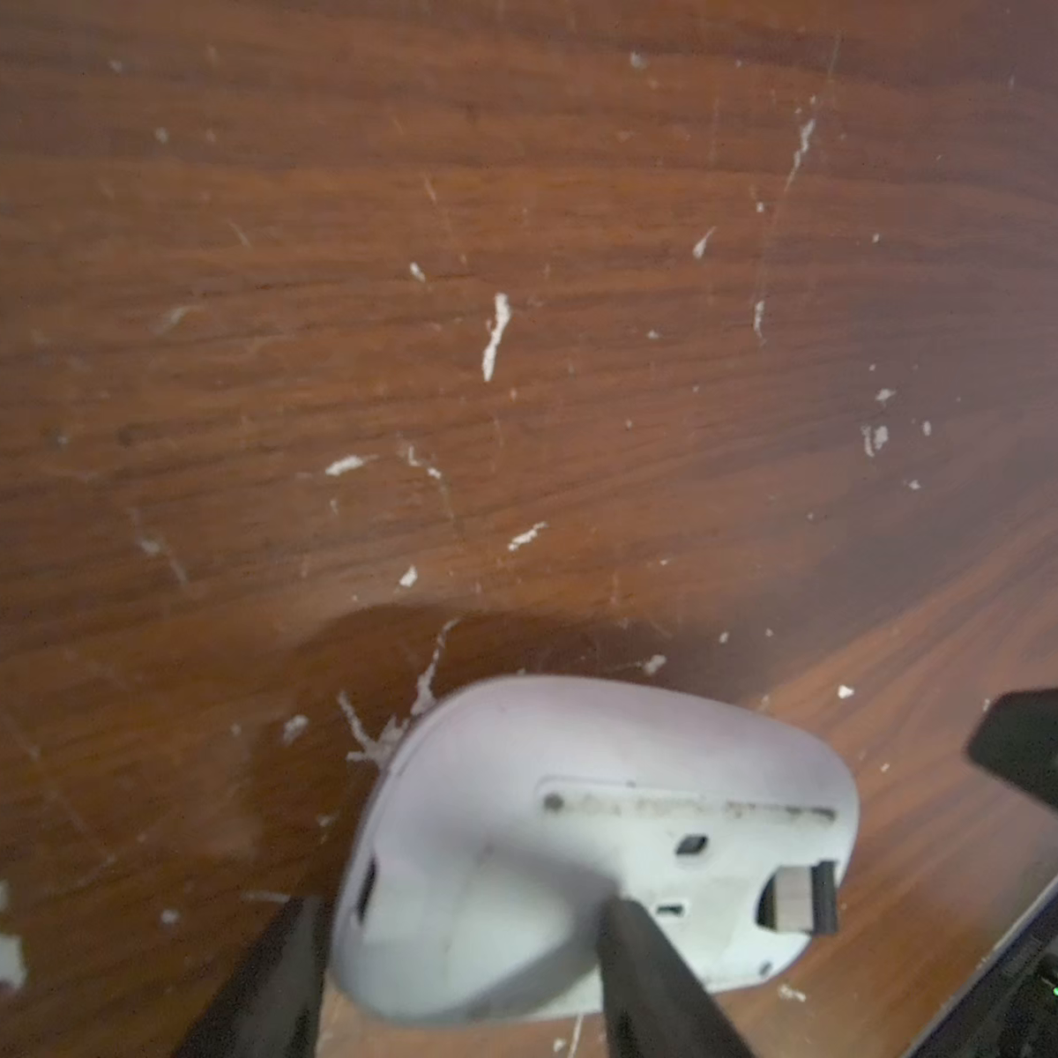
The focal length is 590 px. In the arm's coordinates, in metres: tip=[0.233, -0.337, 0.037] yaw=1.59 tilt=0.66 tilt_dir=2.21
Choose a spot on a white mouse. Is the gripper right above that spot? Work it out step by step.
White mouse: pixel (561, 795)
Where the gripper would land: (453, 895)
Gap right in the picture ≈ 0.011 m
Gap up in the picture ≈ 0.018 m
Picture right, in the arm's axes = (cos(yaw), sin(yaw)) = (cos(1.59), sin(1.59)) = (-0.019, 1.000)
Picture up, in the arm's axes = (-sin(yaw), cos(yaw)) = (-1.000, -0.019)
Move = gap right · picture right + gap up · picture up = 0.011 · (-0.019, 1.000) + 0.018 · (-1.000, -0.019) = (-0.018, 0.011) m
Target = tip + move = (0.233, -0.337) + (-0.018, 0.011) = (0.215, -0.326) m
Distance to move = √((-0.018)² + 0.011²) = 0.021 m
Lined up (within 0.02 m)? 0.021 ≥ 0.02, so no
